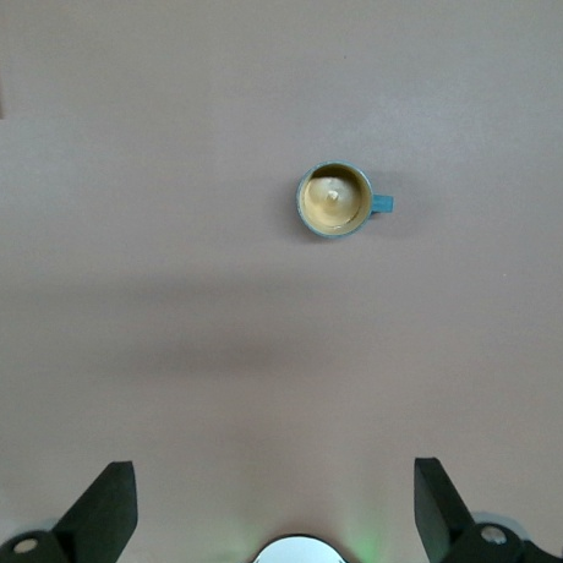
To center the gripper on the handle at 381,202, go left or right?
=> I'd say right.
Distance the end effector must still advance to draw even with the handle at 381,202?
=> Approx. 38.3 centimeters.
